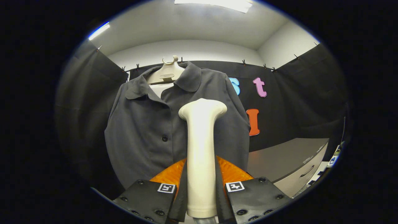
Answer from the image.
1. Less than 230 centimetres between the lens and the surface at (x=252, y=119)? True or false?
true
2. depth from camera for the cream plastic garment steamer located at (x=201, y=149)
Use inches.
4.7
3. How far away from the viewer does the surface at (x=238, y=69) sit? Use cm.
114.5
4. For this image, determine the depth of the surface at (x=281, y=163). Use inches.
10.5
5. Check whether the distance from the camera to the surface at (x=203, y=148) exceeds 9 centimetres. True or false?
true
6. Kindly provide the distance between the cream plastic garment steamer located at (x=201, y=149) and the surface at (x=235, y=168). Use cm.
5.0
